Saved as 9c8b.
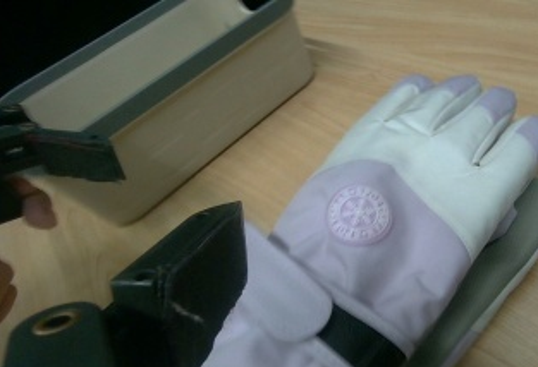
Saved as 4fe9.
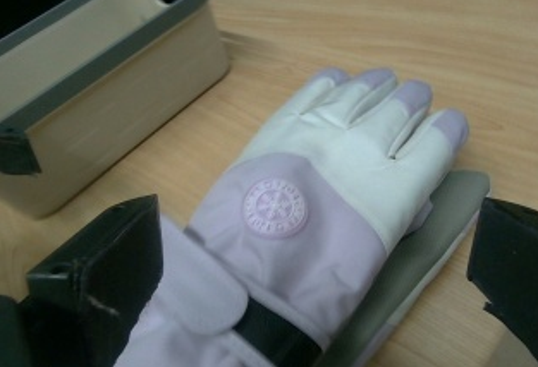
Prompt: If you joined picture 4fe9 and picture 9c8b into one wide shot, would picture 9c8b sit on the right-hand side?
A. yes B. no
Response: B

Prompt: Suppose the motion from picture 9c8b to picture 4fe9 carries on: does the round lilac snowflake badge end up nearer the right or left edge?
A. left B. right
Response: A

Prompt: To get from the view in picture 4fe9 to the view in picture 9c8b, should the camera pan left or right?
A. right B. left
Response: B

